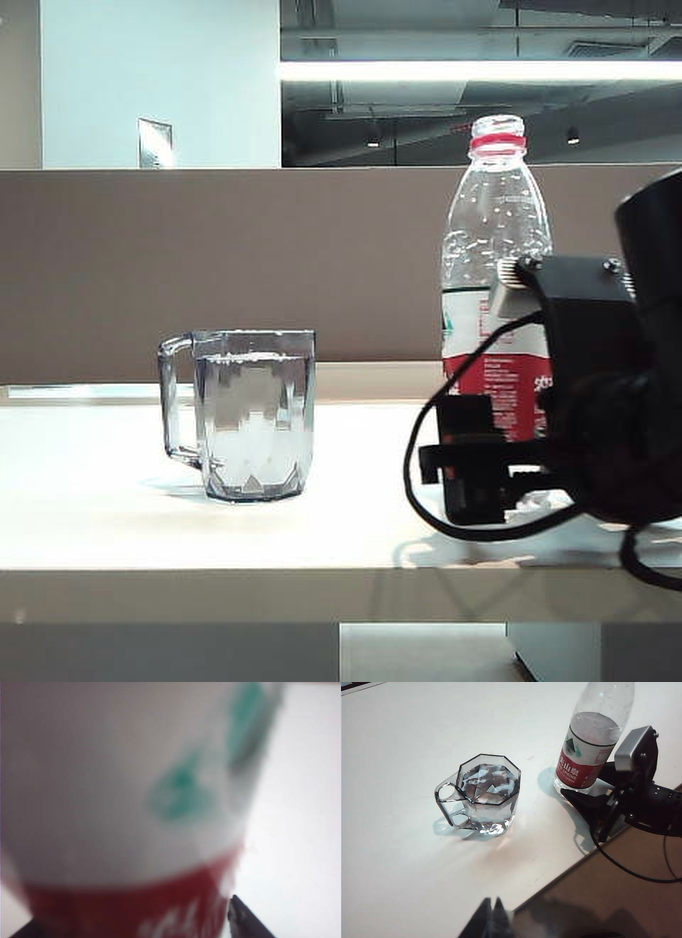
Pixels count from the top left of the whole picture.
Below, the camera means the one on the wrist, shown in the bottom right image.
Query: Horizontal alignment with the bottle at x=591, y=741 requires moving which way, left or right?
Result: right
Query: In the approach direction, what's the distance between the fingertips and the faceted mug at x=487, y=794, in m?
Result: 0.214
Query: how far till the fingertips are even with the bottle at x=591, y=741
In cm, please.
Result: 24.2
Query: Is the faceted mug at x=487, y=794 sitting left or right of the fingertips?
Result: left
